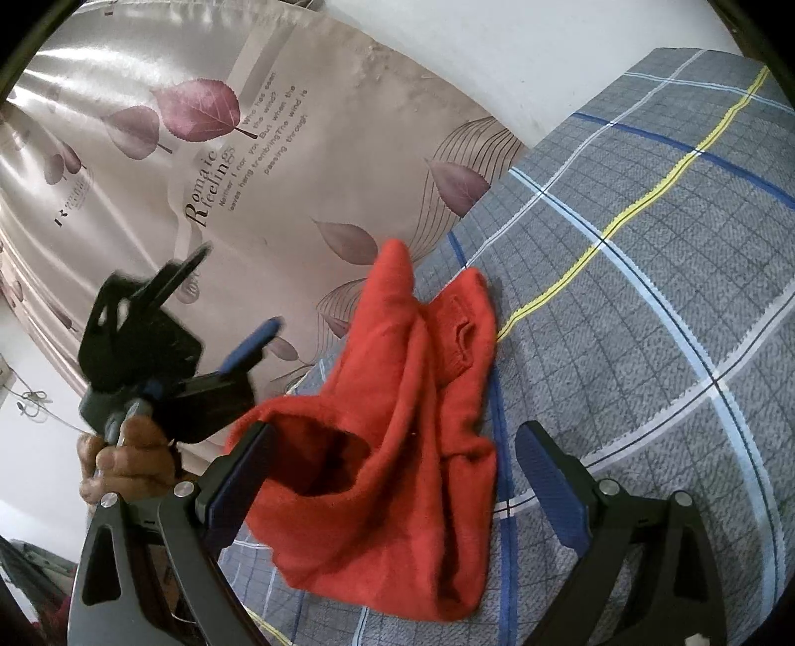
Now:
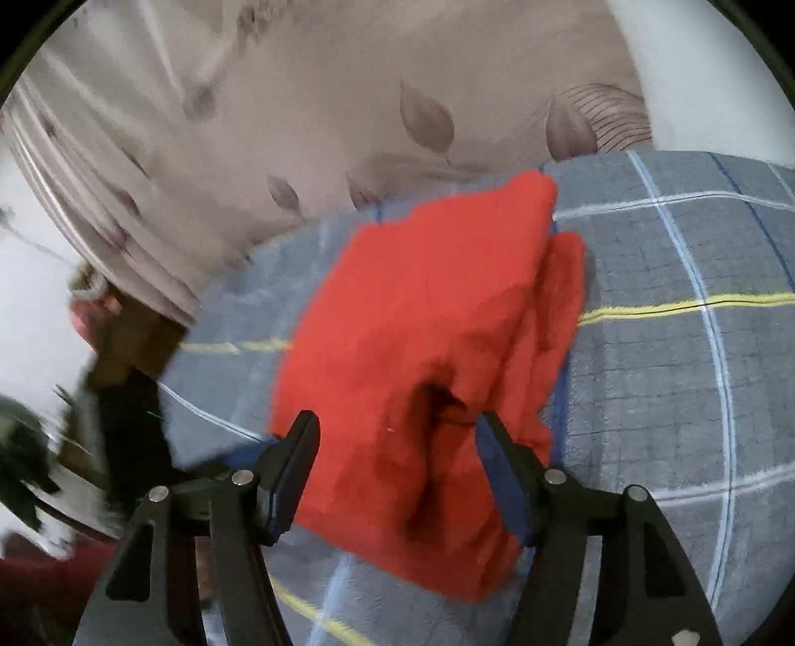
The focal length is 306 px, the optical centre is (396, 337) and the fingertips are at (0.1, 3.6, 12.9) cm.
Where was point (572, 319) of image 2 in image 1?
[484, 338]
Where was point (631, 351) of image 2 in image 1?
[544, 333]
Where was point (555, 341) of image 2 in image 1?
[469, 362]
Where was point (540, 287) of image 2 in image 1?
[443, 325]
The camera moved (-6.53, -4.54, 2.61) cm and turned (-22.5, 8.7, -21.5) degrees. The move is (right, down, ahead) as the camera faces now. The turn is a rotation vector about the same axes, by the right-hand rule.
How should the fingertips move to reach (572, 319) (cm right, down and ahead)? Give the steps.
In image 1: (484, 338)
Lens distortion: too large to triangulate
Estimated depth ~ 15.4 cm
Right of the camera ~ 10.0 cm
Down from the camera ~ -1.0 cm
Offset = (right, down, depth) - fingertips = (10.0, -1.0, 15.4) - (0.1, 3.6, 12.9) = (9.9, -4.6, 2.5) cm
Would the fingertips close on that exact spot? no
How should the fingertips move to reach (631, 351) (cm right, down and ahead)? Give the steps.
In image 1: (544, 333)
Lens distortion: too large to triangulate
Estimated depth ~ 13.4 cm
Right of the camera ~ 13.1 cm
Down from the camera ~ 0.8 cm
Offset = (right, down, depth) - fingertips = (13.1, 0.8, 13.4) - (0.1, 3.6, 12.9) = (13.0, -2.8, 0.5) cm
Would the fingertips close on that exact spot? no
